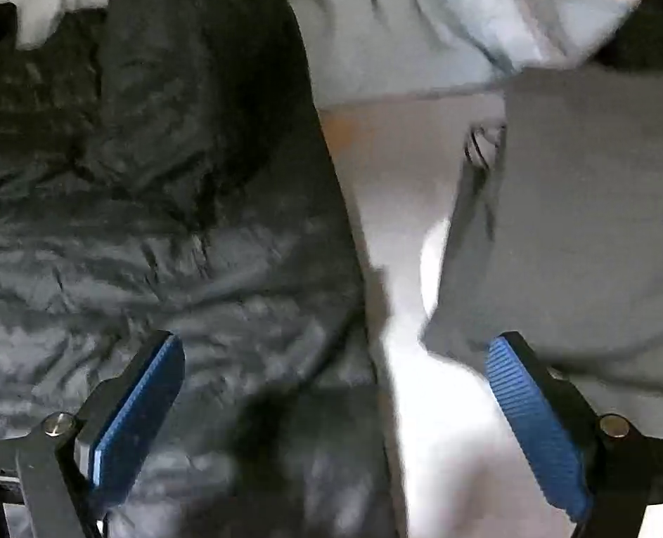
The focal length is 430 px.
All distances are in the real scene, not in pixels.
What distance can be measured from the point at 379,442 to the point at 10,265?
26.1cm

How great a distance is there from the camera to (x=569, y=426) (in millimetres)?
71

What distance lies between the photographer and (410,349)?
0.700 ft

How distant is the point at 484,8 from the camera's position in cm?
33.4

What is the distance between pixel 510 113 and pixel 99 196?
0.265 meters

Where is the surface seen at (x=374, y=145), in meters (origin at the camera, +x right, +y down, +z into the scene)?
(0.034, -0.097, 0.332)

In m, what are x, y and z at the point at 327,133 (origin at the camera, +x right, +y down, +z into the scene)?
(-0.003, -0.114, 0.350)

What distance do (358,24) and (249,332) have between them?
34.4 cm

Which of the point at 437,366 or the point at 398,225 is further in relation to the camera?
the point at 398,225

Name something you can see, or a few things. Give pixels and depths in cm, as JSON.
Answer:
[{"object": "white bed", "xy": [429, 517], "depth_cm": 15.8}, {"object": "grey folded garment", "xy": [661, 236], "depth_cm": 13.3}, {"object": "black puffer jacket", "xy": [113, 306], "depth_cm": 21.5}]

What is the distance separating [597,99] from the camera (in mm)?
174

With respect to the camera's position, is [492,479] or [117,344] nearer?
[492,479]

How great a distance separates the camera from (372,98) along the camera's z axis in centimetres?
38.3

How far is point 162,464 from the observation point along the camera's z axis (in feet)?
0.536

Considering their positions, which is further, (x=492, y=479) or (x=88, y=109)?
(x=88, y=109)

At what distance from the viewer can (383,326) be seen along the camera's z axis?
0.735 ft

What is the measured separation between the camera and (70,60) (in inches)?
15.15

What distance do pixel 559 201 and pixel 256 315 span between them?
14.7 centimetres
